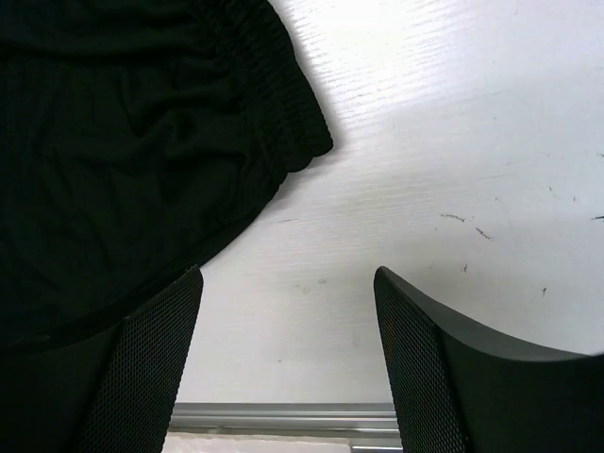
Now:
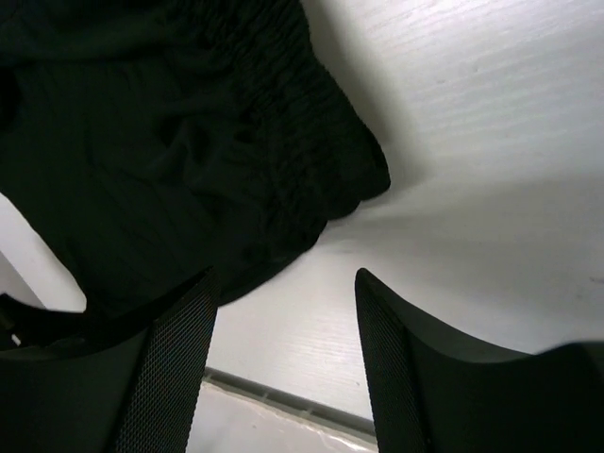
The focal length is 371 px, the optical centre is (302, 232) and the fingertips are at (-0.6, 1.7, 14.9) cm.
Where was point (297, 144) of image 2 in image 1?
[276, 116]
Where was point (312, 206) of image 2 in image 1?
[283, 156]
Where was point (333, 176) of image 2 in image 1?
[300, 134]
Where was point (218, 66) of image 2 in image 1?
[220, 68]
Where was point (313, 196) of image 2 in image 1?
[286, 146]
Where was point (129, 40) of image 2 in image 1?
[146, 43]
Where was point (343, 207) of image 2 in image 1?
[304, 157]
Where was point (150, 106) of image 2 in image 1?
[141, 96]
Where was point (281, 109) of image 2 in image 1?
[266, 96]
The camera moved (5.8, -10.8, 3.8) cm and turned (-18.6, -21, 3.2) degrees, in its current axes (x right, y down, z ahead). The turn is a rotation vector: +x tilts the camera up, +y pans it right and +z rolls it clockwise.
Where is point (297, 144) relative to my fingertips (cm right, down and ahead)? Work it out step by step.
Same point in image 1: (276, 116)
Lens distortion: small
With the camera's turn undone = (276, 116) rotated by (18.6, 21, -3.2) degrees = (413, -50)
Parallax in y = -50 - 144 = -194 px
Pixels from centre = -50 - 232 = -282 px
Depth = (focal length * move down - pixels from centre * move ahead) / parallax = (371 * (-10.8) - (-282) * 3.8) / (-194) = (-4006.8 - (-1071.6)) / (-194) = -2935.2 / (-194) = 15.1 cm
Right of the camera = (x - centre x) * depth / focal length = (297 - 302) * 15.1 / 371 = -0.2 cm
Down from the camera = (y - centre y) * depth / focal length = (144 - 232) * 15.1 / 371 = -3.6 cm
Offset = (right, down, depth) - fingertips = (-0.2, -3.6, 15.1) - (-0.6, 1.7, 14.9) = (0.4, -5.3, 0.2) cm
Between the fingers? no
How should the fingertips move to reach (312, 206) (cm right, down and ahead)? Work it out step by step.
Same point in image 1: (283, 156)
Lens distortion: small
With the camera's turn undone = (283, 156) rotated by (18.6, 21, -3.2) degrees = (422, 4)
Parallax in y = 4 - 206 = -202 px
Pixels from centre = 4 - 232 = -228 px
Depth = (focal length * move down - pixels from centre * move ahead) / parallax = (371 * (-10.8) - (-228) * 3.8) / (-202) = (-4006.8 - (-866.4)) / (-202) = -3140.4 / (-202) = 15.5 cm
Right of the camera = (x - centre x) * depth / focal length = (312 - 302) * 15.5 / 371 = 0.4 cm
Down from the camera = (y - centre y) * depth / focal length = (206 - 232) * 15.5 / 371 = -1.1 cm
Offset = (right, down, depth) - fingertips = (0.4, -1.1, 15.5) - (-0.6, 1.7, 14.9) = (1.0, -2.8, 0.6) cm
Between the fingers? no
